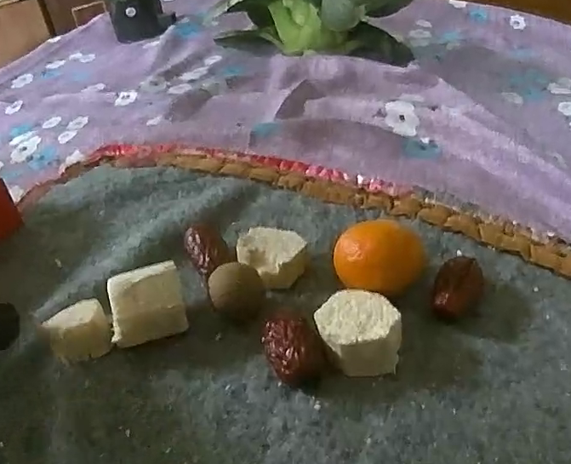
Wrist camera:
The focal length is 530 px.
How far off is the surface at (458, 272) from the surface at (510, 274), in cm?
3.5 cm or so.

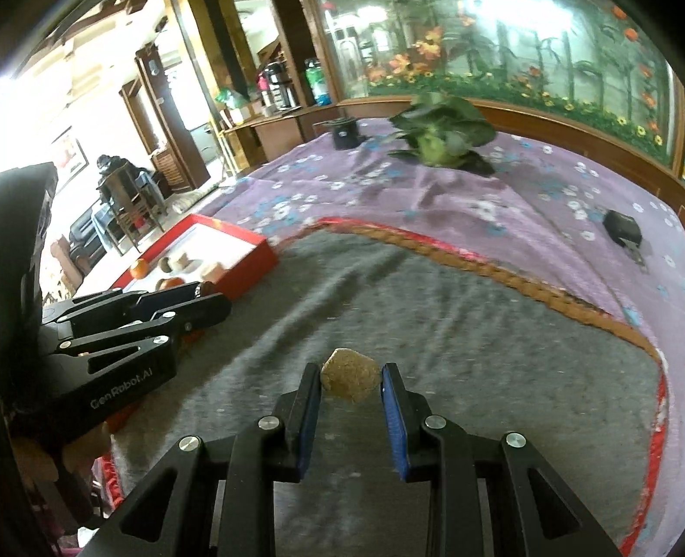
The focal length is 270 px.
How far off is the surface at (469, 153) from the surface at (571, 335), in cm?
31.1 cm or so.

